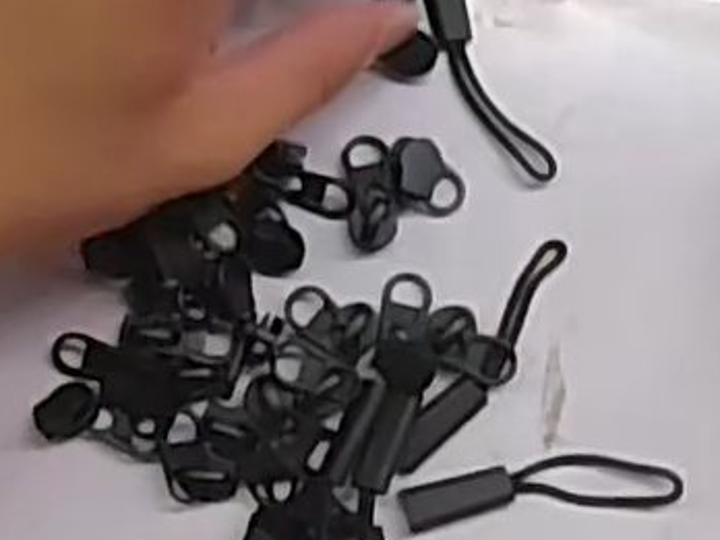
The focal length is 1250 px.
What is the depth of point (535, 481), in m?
0.270
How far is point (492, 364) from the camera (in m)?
0.274
